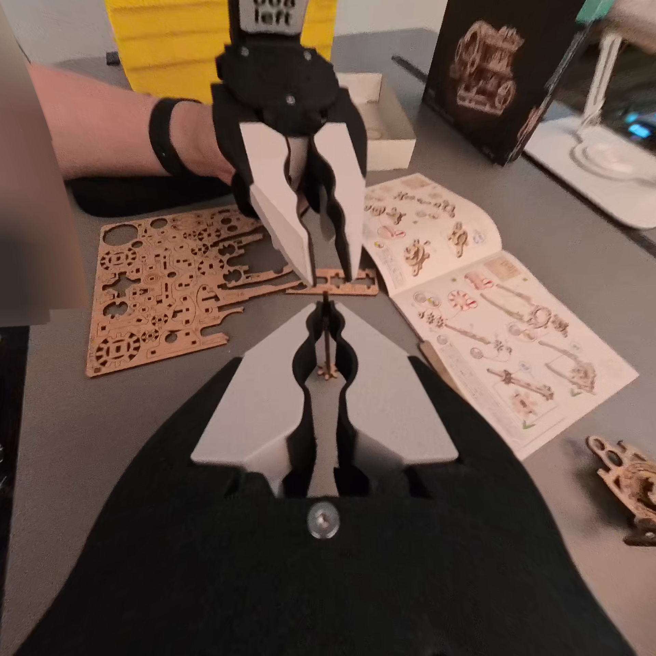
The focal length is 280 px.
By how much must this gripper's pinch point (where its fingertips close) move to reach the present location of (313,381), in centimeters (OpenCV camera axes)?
(-0.9, 5.3, 5.5)

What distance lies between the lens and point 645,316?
254 mm

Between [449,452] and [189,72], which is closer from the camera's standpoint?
[449,452]

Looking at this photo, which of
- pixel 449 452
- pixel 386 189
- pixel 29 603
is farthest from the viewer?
pixel 386 189

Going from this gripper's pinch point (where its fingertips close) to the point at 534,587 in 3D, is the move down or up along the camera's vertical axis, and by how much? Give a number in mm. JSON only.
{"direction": "down", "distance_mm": 53}

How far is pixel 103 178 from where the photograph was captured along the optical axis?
284mm

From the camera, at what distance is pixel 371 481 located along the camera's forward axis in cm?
8.3

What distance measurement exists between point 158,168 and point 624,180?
0.555m

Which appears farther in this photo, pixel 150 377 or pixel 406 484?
pixel 150 377

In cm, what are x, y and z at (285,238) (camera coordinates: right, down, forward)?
(-2.4, -5.0, 15.4)

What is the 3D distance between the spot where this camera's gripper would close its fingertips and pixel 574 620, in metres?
0.131

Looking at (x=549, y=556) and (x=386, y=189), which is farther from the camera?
(x=386, y=189)

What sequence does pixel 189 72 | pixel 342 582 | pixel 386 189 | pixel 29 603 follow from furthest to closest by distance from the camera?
pixel 189 72 > pixel 386 189 > pixel 29 603 > pixel 342 582

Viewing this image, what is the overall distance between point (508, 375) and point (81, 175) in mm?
445

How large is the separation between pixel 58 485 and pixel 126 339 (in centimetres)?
9.8

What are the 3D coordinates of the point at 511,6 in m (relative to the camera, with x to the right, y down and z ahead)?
(0.194, -0.339, 0.291)

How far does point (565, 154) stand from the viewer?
0.379 metres

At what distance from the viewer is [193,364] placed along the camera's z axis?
210mm

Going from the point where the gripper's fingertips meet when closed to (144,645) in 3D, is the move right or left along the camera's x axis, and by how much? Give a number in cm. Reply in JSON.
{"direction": "left", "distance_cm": 2.4}

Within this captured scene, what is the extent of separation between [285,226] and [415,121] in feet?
1.296

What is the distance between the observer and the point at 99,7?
1.649 m

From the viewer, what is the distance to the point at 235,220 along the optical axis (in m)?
0.287

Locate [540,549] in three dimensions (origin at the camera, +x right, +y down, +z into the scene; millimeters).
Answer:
(38, 40, 49)

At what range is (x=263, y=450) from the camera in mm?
66

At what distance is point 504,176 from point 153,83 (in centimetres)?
47.1

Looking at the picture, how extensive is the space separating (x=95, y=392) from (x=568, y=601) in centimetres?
25.3

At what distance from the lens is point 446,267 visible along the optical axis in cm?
26.7
